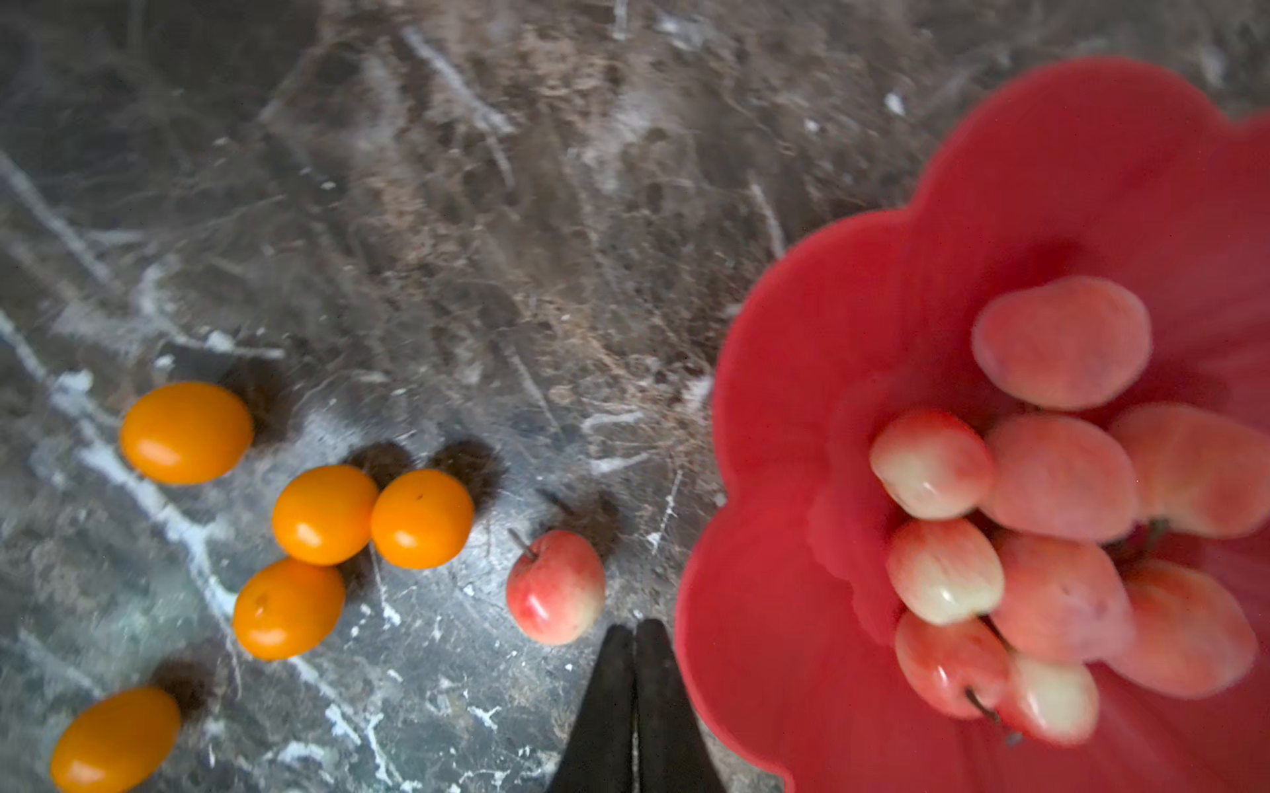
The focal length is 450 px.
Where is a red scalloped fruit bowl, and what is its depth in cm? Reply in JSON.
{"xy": [1095, 172], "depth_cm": 13.1}
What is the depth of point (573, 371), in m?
0.174
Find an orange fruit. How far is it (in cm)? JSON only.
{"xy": [187, 433], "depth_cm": 14.7}
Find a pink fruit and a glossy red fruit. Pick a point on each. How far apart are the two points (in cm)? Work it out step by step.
Pink fruit: at (1060, 339), depth ≈ 13.7 cm
Glossy red fruit: at (1065, 615), depth ≈ 14.6 cm
Gap across the image ≈ 8.4 cm
Depth gap = 14.6 - 13.7 = 0.9 cm
Total distance = sqrt(gap across the image^2 + depth gap^2) = sqrt(8.4^2 + 0.9^2) = 8.4 cm
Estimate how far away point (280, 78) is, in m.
0.159
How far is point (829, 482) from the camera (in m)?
0.178
